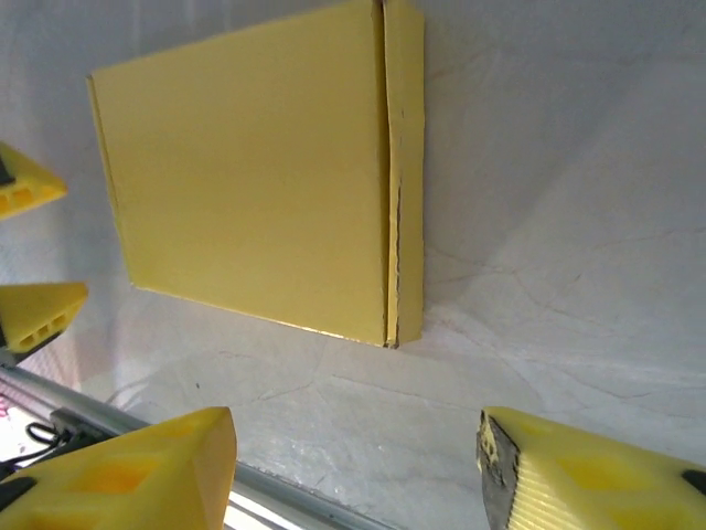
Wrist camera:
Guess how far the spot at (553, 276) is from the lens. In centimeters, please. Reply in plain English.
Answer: Estimated at 16.8 centimetres.
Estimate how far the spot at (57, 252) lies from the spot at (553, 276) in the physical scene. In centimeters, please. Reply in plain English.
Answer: That's roughly 43.6 centimetres.
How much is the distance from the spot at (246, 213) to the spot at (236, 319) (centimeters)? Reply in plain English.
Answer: It comes to 10.6 centimetres.
